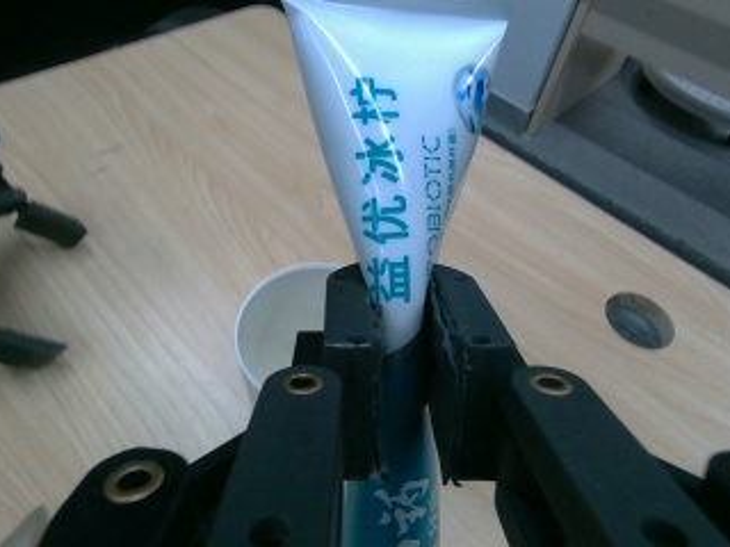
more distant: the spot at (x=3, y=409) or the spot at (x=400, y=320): the spot at (x=3, y=409)
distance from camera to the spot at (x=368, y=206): 8.9 cm
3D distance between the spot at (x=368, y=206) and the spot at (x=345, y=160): 0.9 cm
